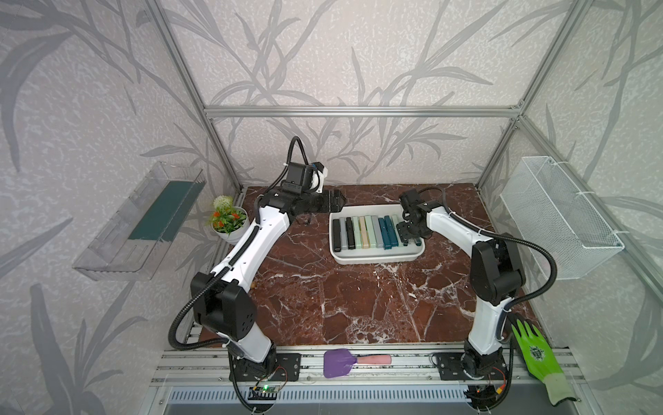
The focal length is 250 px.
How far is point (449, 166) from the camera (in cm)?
119.9
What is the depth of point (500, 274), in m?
0.53
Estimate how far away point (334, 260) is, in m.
0.96
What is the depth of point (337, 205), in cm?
72.6
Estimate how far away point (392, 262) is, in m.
0.96
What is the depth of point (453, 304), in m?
0.87
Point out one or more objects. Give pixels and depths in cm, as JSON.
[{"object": "beige folded pliers", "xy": [365, 242], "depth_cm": 99.1}, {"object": "pale green folded pliers", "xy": [368, 220], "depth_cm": 106.0}]
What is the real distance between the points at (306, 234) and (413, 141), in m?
0.60
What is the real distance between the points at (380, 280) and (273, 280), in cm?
39.0
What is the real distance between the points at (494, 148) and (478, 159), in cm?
8.1
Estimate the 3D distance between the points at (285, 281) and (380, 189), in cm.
59.9
